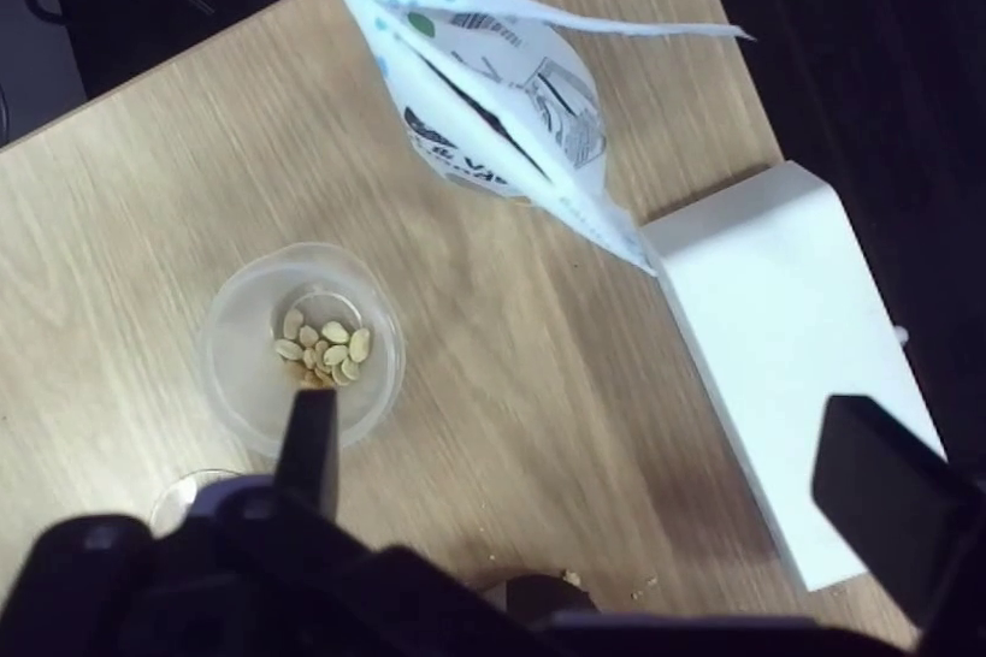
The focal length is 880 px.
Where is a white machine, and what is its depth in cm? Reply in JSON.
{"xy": [786, 361], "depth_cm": 38.0}
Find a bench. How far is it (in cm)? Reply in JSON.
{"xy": [11, 290], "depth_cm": 46.6}
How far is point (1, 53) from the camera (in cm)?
86.1
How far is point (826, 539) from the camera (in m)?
0.395
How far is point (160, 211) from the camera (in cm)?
45.0
